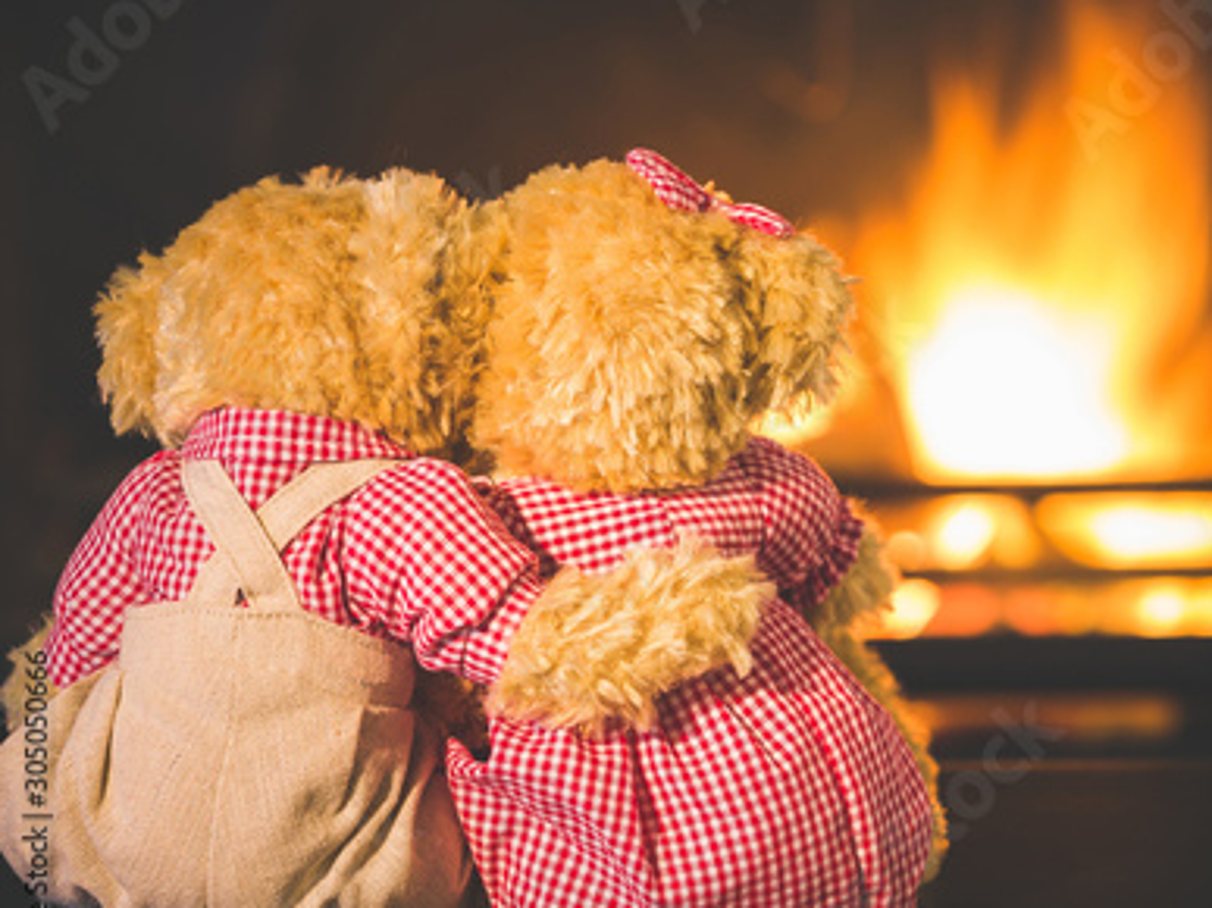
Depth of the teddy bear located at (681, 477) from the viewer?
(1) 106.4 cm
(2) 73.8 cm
(2)
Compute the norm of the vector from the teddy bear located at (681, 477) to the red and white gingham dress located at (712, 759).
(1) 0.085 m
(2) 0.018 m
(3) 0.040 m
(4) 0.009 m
(1)
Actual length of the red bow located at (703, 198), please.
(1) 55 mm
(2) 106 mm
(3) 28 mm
(1)
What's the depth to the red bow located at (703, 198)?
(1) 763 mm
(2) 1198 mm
(1)
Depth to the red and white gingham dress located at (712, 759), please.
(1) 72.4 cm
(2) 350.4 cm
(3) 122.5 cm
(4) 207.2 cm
(1)
